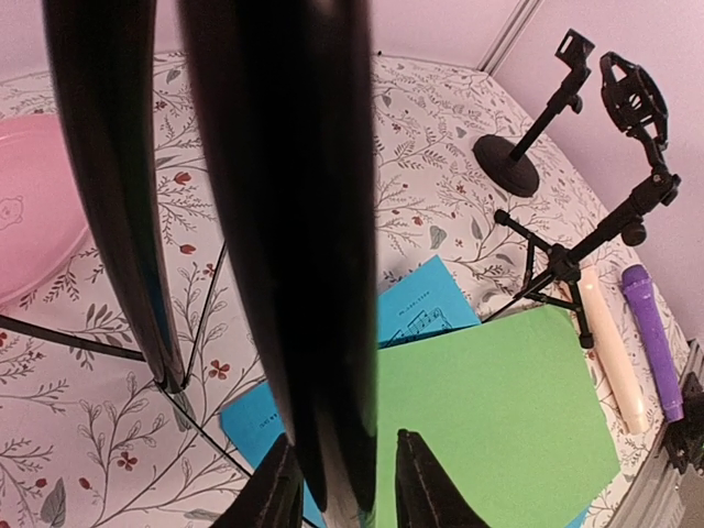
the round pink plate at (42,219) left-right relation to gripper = Left.
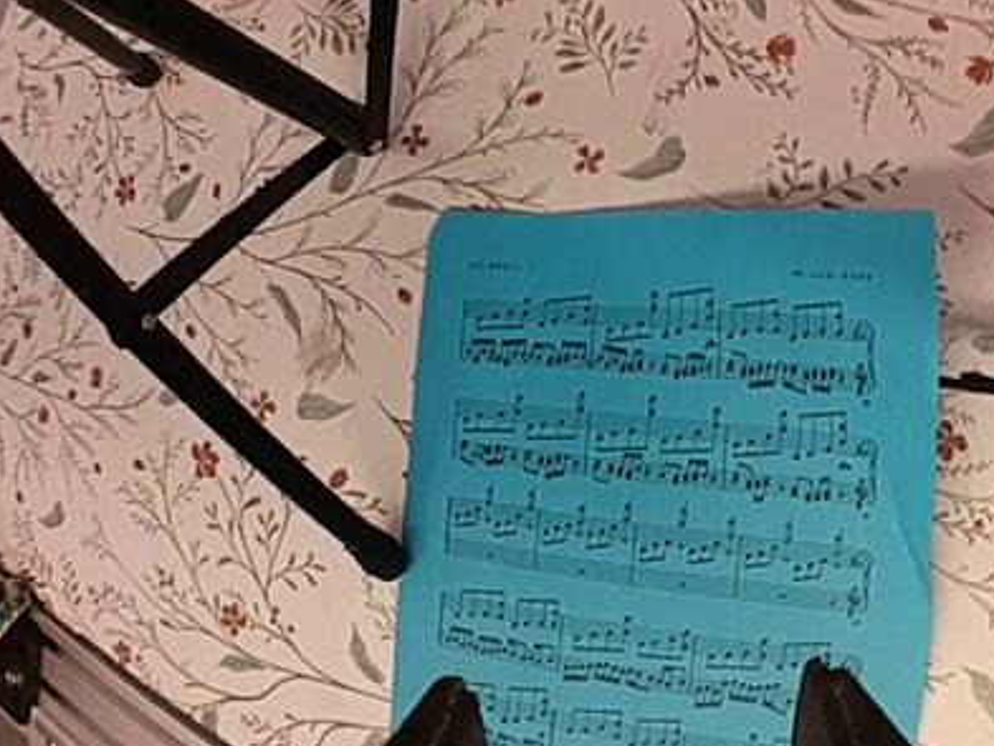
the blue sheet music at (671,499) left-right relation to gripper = Right.
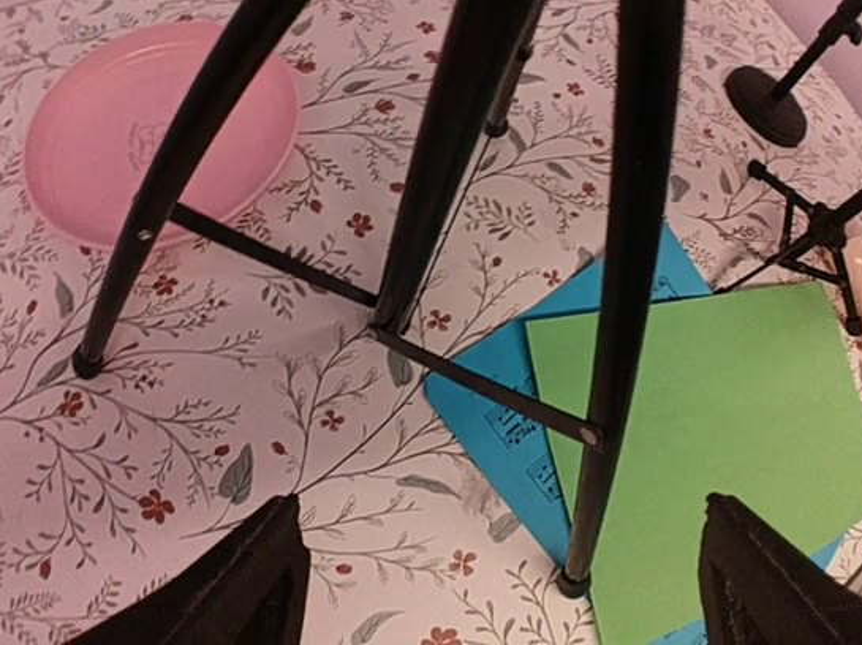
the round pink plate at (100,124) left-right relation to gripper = Left.
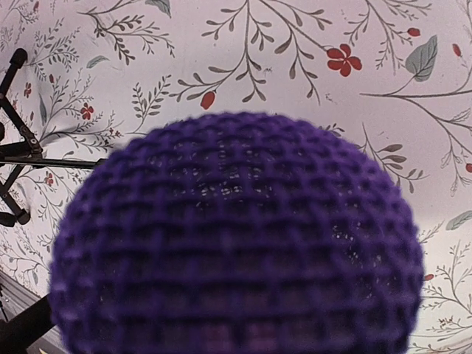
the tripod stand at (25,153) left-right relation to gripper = Left.
